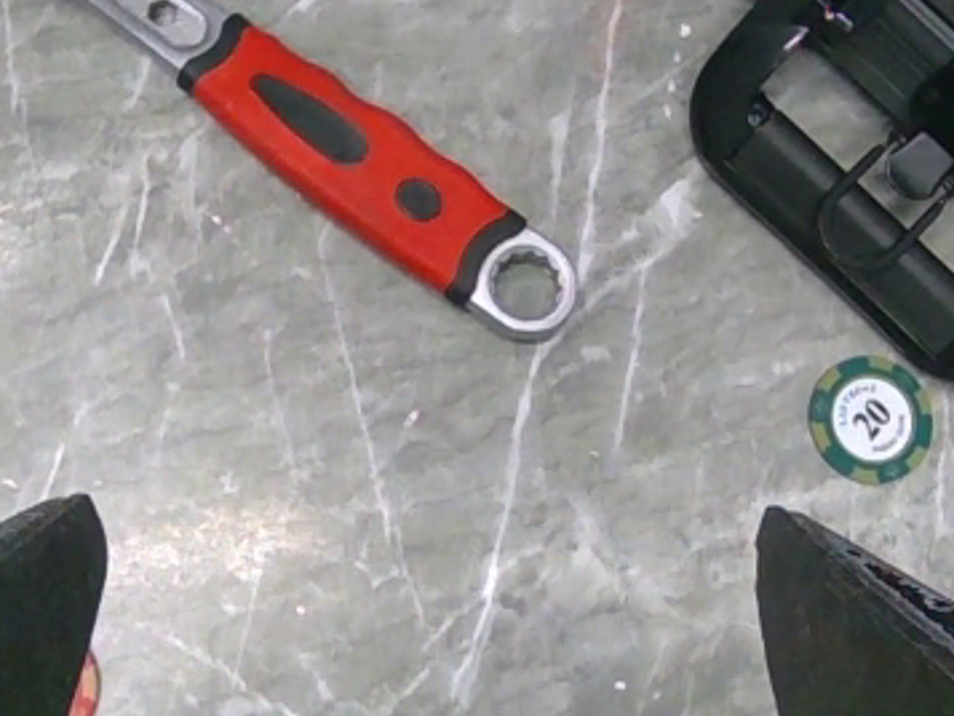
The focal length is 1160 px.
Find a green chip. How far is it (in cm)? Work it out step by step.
Pixel: (869, 404)
Endpoints: (825, 374), (917, 467)
Span in pixels = √((917 - 825)² + (467 - 374)²) = 131 px
Real span ≈ 4.1 cm
Distance = focal length · real span / span in pixels = 1160 · 4.1 / 131 = 36.3 cm
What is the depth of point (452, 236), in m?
0.339
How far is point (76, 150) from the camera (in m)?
0.344
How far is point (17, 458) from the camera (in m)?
0.327
